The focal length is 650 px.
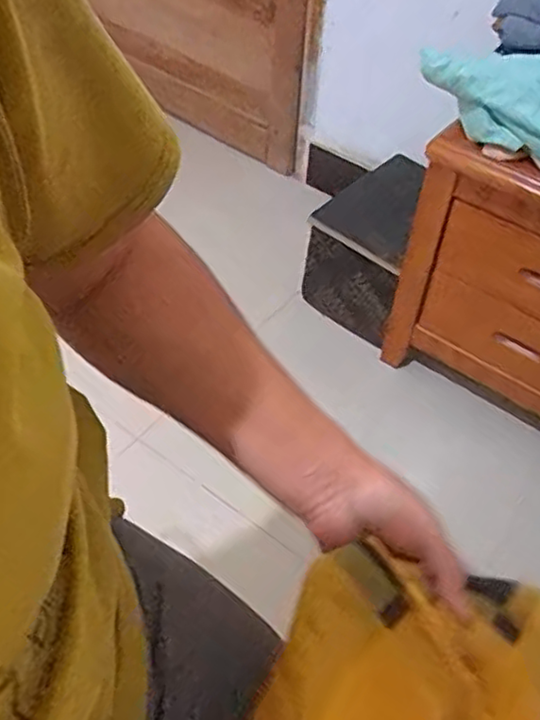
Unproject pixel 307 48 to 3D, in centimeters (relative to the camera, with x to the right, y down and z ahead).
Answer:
(8.9, -72.5, 147.8)

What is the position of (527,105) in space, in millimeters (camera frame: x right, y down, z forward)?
(341, -337, 825)

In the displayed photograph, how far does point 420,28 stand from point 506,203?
0.58 metres

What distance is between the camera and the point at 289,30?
4.852 feet

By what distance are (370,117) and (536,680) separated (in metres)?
1.34

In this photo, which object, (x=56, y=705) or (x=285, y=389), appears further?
(x=285, y=389)

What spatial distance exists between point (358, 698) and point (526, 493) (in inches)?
37.55

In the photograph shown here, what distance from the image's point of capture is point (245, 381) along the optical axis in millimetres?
399

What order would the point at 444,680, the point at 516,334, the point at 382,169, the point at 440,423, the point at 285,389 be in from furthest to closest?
1. the point at 382,169
2. the point at 440,423
3. the point at 516,334
4. the point at 285,389
5. the point at 444,680

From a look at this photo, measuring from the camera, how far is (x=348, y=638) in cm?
35.7

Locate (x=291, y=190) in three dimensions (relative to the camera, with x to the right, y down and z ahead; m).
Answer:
(0.059, -0.440, 1.666)

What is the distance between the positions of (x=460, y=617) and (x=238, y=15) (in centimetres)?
151.8

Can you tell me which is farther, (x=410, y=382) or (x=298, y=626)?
(x=410, y=382)

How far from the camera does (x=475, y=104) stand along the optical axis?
87.4 cm

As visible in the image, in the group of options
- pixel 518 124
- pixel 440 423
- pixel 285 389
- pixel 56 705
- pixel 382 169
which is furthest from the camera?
pixel 382 169

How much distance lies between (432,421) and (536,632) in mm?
931

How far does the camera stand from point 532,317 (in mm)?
1026

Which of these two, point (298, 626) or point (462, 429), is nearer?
point (298, 626)

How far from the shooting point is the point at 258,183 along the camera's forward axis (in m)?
1.71

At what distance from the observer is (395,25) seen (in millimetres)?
1366

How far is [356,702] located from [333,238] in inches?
38.36

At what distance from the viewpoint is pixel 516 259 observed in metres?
0.98

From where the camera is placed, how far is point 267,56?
1.56 m
